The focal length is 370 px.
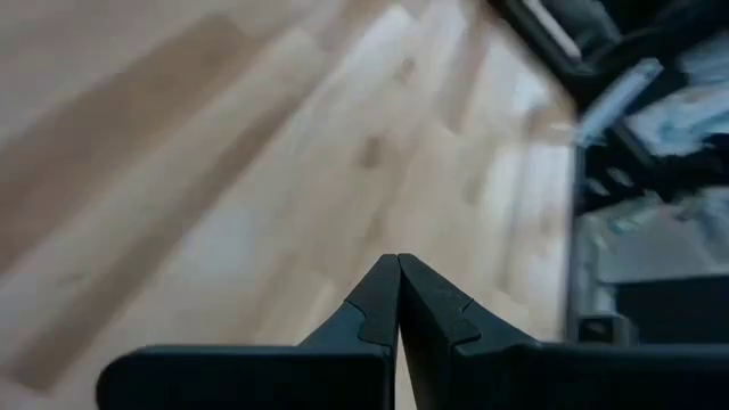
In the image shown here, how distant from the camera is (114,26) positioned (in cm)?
21.4

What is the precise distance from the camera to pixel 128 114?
20.1 centimetres

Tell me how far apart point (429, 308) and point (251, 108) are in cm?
21.5

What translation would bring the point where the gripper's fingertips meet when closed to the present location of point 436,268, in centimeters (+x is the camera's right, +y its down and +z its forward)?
(4.5, 2.8, 18.0)

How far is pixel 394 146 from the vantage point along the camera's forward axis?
31.4 centimetres

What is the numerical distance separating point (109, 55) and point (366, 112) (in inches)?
6.99

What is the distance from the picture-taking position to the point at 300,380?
35 millimetres

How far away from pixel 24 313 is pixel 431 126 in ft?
1.018

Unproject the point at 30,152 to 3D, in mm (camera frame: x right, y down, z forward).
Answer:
(-157, -26, 171)

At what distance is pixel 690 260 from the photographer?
2513mm

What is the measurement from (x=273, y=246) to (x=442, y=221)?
0.497ft

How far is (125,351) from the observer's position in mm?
165

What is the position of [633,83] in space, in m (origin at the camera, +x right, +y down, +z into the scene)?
(0.385, -0.180, 0.526)

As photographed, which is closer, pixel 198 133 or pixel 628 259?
pixel 198 133

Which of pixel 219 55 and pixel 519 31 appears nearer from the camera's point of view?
pixel 219 55

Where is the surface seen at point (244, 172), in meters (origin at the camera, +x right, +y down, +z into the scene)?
(-0.076, -0.022, 0.228)

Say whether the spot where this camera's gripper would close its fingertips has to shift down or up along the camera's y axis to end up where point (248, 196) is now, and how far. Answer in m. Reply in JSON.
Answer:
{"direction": "up", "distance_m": 0.026}

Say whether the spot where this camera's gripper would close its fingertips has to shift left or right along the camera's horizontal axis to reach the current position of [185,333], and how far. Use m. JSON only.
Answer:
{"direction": "left", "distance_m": 0.099}

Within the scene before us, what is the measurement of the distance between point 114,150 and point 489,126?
1.162ft

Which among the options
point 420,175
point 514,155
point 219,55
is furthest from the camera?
point 514,155

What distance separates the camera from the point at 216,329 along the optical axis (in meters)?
0.188

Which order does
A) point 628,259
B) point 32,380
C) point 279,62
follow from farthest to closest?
point 628,259, point 279,62, point 32,380

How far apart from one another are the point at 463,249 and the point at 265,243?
0.172 meters

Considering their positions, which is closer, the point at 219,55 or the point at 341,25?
the point at 219,55

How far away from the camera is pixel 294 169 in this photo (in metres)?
0.249

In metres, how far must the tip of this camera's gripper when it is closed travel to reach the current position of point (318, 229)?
0.140

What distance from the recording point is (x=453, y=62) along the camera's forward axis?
42.1 cm
